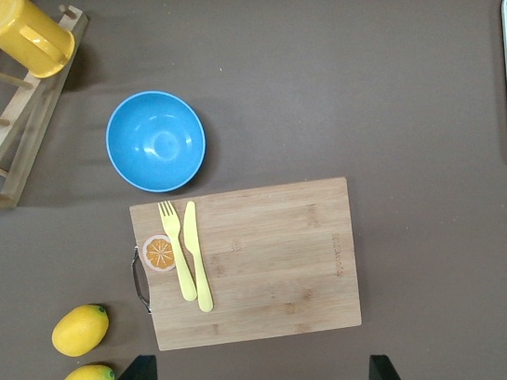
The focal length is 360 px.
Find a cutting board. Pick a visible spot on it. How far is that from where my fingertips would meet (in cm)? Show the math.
Where the fingertips would meet: at (264, 363), depth ≈ 16.4 cm
Cutting board: at (278, 243), depth ≈ 55.0 cm
Forward = object depth - fingertip depth = 55.0 - 16.4 = 38.6 cm
Right of the fingertips ≈ -0.2 cm
Down from the fingertips ≈ -3.6 cm
Straight-line distance = sqrt(forward^2 + right^2 + down^2) = sqrt(38.6^2 + (-0.2)^2 + (-3.6)^2) = 38.8 cm
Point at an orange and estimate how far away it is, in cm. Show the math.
Location: (158, 255)
Opposite edges: (154, 236), (161, 272)
Apparent span = sqrt((161 - 154)^2 + (272 - 236)^2) = 37 px
Physical span ≈ 5.6 cm
Distance from the camera = focal length * physical span / apparent span = 360 * 5.6 / 37 = 54.5 cm
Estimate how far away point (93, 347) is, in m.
0.551
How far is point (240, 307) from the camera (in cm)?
56.6
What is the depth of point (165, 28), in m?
0.515
